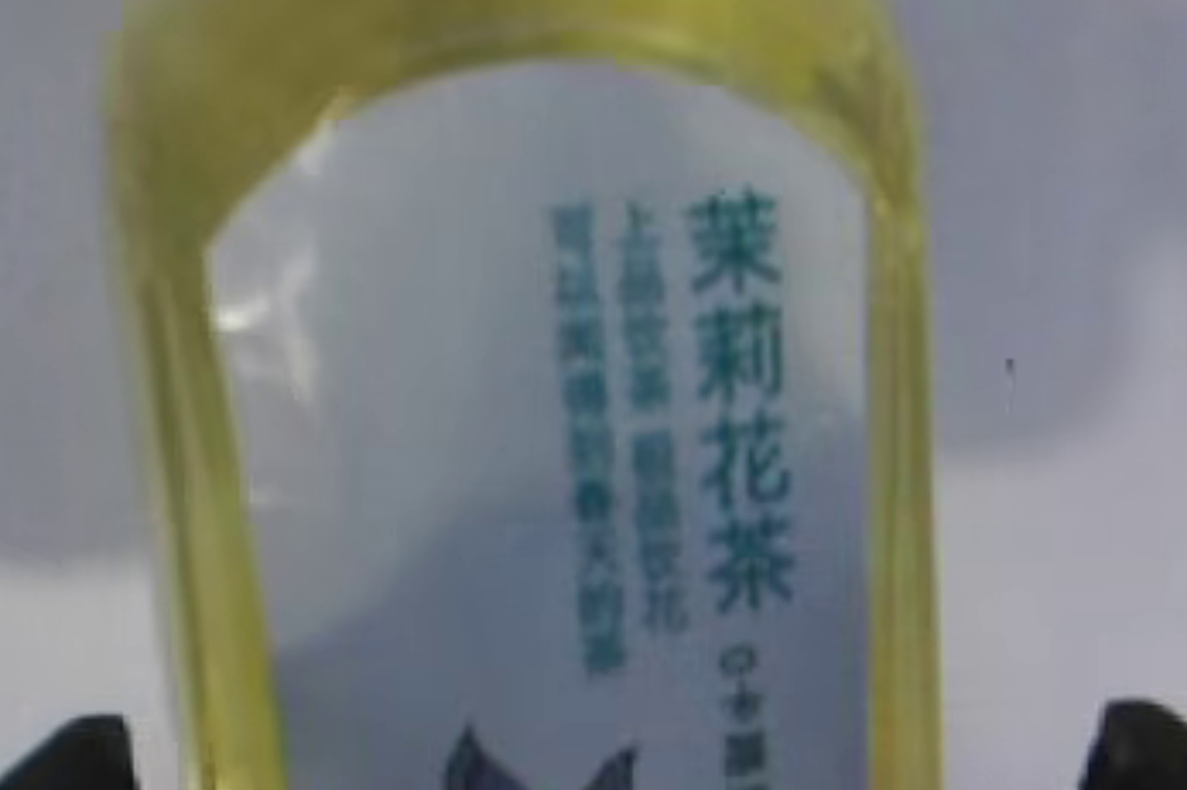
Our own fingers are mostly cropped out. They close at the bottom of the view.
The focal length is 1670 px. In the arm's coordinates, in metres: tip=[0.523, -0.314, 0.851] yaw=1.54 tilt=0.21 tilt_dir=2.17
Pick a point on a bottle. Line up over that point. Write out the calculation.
Bottle: pixel (545, 504)
Spot straight below the gripper: (606, 758)
Error right in the image ≈ -0.006 m
Error up in the image ≈ 0.021 m
Image right, in the arm's axes = (cos(yaw), sin(yaw)) = (cos(1.54), sin(1.54)) = (0.031, 1.000)
Image up, in the arm's axes = (-sin(yaw), cos(yaw)) = (-1.000, 0.031)
Move = error right * image right + error up * image up = -0.006 * (0.031, 1.000) + 0.021 * (-1.000, 0.031) = (-0.021, -0.005) m
Target = tip + move = (0.523, -0.314) + (-0.021, -0.005) = (0.502, -0.319) m
Distance to move = sqrt((-0.021)^2 + (-0.005)^2) = 0.022 m
Lined up before moving (within 0.02 m)? 0.022 >= 0.02, so no
